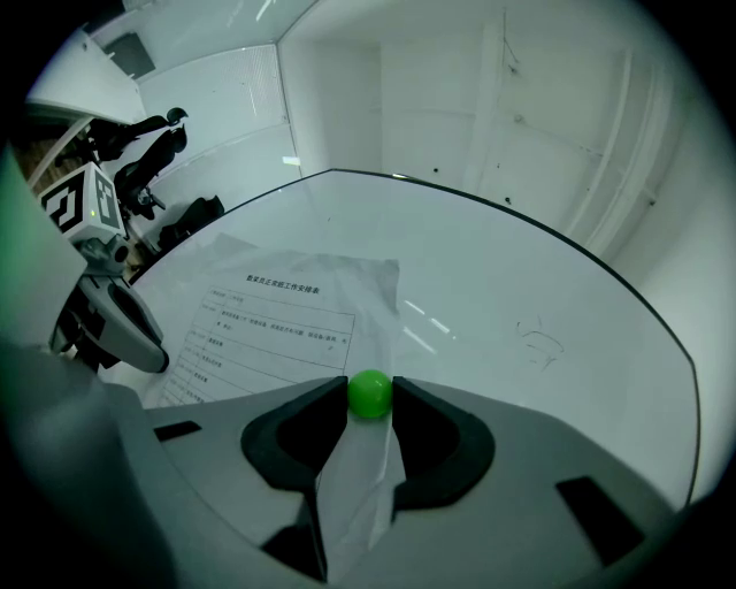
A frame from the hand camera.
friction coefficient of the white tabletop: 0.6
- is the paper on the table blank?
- No, it has printed text
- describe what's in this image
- A fisheye view of gripper jaws holding a small round green object over a white table with a printed sheet on it, with another gripper-like device at left and black chairs and white walls behind.
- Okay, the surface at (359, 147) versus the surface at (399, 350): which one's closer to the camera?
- the surface at (399, 350)
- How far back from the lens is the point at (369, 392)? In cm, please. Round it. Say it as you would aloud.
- ten centimetres
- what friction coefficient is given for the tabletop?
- 0.6
